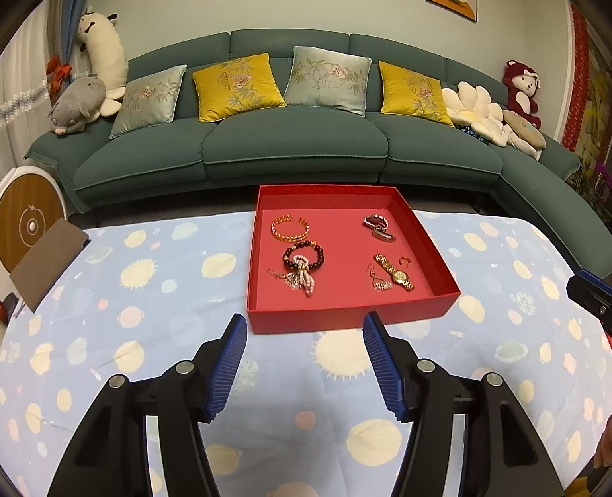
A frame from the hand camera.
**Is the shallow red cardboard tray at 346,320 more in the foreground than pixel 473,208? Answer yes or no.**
Yes

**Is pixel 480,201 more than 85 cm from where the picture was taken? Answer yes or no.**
Yes

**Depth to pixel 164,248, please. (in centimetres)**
Maybe 35.0 cm.

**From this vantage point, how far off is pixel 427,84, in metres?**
Somewhere near 1.058 m.

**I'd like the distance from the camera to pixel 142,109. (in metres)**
0.909 m, roughly.

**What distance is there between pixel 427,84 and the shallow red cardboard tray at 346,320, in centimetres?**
It comes to 145.6 cm.

